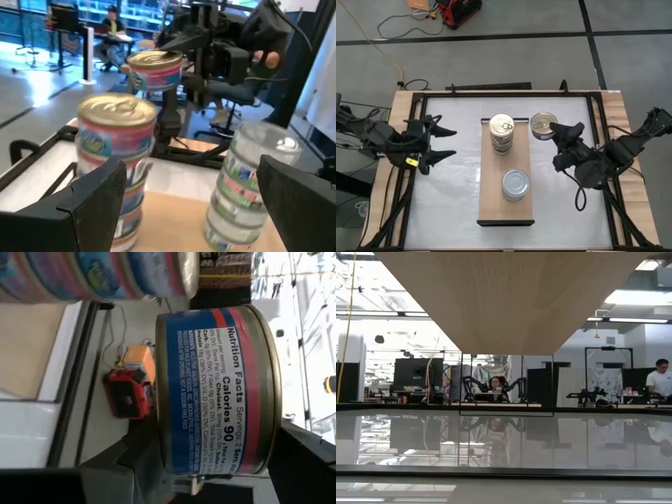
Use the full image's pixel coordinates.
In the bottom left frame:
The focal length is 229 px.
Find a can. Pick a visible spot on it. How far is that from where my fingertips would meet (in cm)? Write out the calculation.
Where the fingertips would meet: pixel (215, 419), depth ≈ 10.9 cm
Can: pixel (214, 386), depth ≈ 8.2 cm
Ahead = object depth - fingertip depth = 8.2 - 10.9 = -2.7 cm
Right of the fingertips ≈ -0.3 cm
Down from the fingertips ≈ -1.6 cm
Total distance = √(ahead² + right² + down²) = √((-2.7)² + (-0.3)² + (-1.6)²) = 3.2 cm
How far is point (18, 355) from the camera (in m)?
0.25
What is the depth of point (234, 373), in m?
0.08
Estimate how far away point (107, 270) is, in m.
0.17
